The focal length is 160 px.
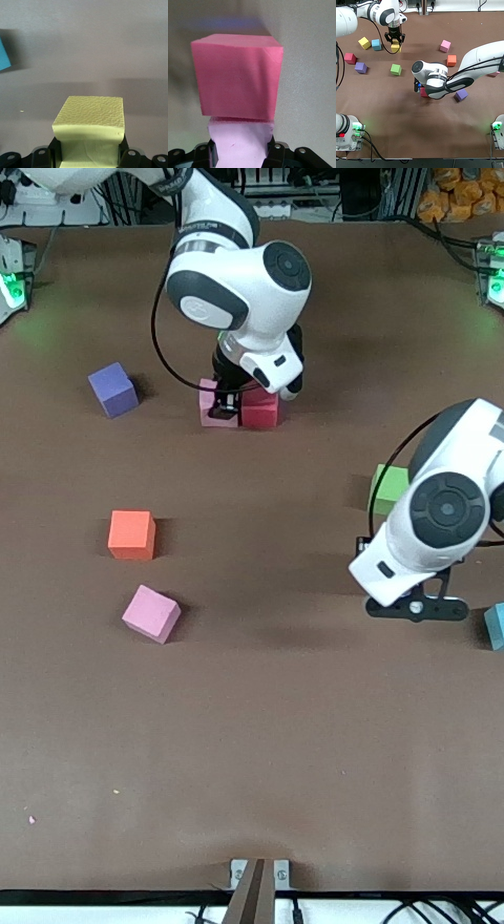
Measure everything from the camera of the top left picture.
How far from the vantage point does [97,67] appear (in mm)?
257

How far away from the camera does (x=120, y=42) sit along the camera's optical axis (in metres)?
0.238

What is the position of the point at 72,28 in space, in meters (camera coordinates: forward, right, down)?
(0.243, -0.017, -0.083)

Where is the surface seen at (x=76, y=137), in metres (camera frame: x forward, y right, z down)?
(0.133, -0.006, 0.044)

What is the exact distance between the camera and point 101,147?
0.436 feet

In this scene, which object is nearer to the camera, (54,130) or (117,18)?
(54,130)

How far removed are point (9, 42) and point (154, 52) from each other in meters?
0.226

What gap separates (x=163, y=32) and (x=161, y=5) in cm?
3.8

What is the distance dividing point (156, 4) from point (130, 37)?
56 mm

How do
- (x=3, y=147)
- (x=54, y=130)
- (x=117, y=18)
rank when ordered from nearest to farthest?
(x=54, y=130), (x=117, y=18), (x=3, y=147)

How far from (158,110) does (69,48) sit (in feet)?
0.590

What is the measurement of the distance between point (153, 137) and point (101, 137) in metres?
0.200

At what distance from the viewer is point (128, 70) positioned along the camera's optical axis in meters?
0.250

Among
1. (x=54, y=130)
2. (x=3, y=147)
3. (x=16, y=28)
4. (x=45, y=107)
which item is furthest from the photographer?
(x=3, y=147)

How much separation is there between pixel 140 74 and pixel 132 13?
91 mm

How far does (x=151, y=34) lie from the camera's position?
22.6 centimetres

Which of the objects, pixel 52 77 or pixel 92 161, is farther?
pixel 52 77

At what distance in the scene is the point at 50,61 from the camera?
0.877ft

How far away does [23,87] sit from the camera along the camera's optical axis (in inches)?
11.50

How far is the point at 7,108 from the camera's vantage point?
0.313 m

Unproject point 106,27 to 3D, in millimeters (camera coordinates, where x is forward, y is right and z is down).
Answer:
(233, 33, -83)

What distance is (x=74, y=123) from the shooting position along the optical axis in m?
0.131
